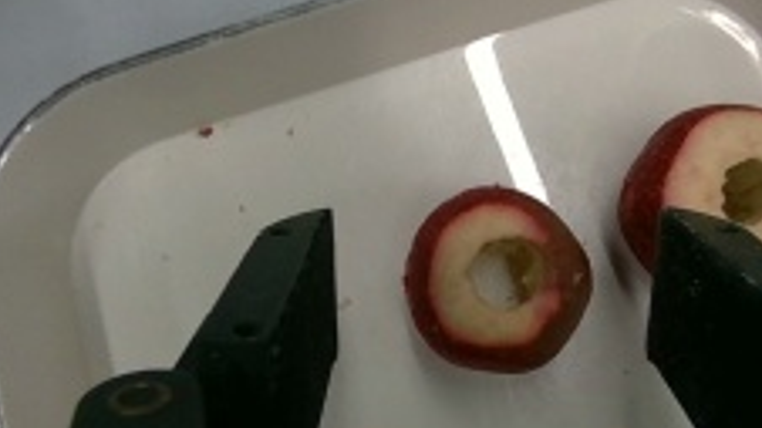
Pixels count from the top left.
Along the camera's viewing axis, the red cored fruit slice seen at column 497, row 264 is 11.9 centimetres out.
Measured across, the red cored fruit slice seen at column 497, row 264 comes to 2.7 centimetres.
